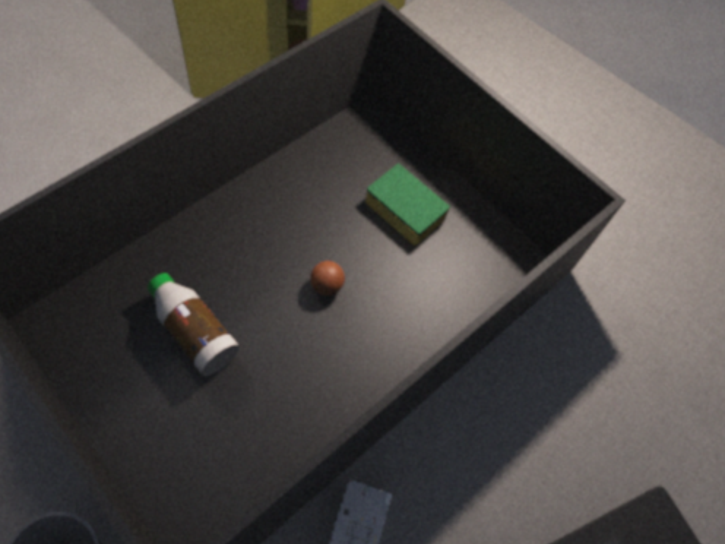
Query: need distance the bottle at column 192, row 325 to the spot at pixel column 608, row 31
In m, please. Digits only.
Result: 1.735
Query: need distance the sponge at column 407, row 204 to the ball at column 328, row 278
In m, please. Digits only.
Result: 0.154
Query: need distance the spot at pixel column 670, row 489 to the spot at pixel column 545, row 240
In m, please. Digits only.
Result: 0.326
Query: need distance the spot at pixel column 233, row 288 to the spot at pixel column 333, row 3
In m, please. Digits only.
Result: 0.745
Query: need distance the spot at pixel column 443, row 382 to the spot at pixel column 525, row 237
In m, please. Digits only.
Result: 0.243
Query: quick q: the spot at pixel column 545, row 240 under 2m from the cam?
Result: Yes
Query: Let me know the depth of the ball at column 328, row 278. In m, please. Digits only.
Result: 0.816
